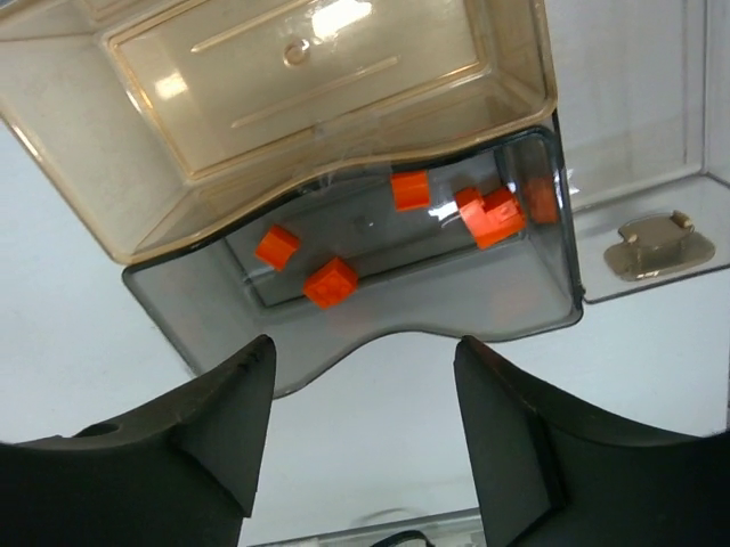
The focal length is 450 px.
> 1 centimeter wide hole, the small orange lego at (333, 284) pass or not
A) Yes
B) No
B
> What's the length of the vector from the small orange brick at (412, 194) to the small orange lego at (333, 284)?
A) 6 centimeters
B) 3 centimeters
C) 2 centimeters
A
